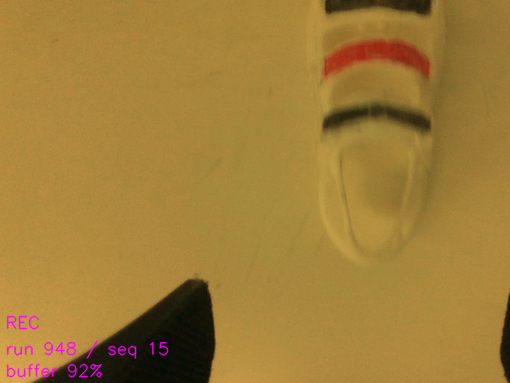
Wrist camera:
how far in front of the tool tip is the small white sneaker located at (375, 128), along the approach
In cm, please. 8.6 centimetres
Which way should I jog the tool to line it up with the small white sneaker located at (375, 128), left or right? Right
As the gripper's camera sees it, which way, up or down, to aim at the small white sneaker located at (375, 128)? Up
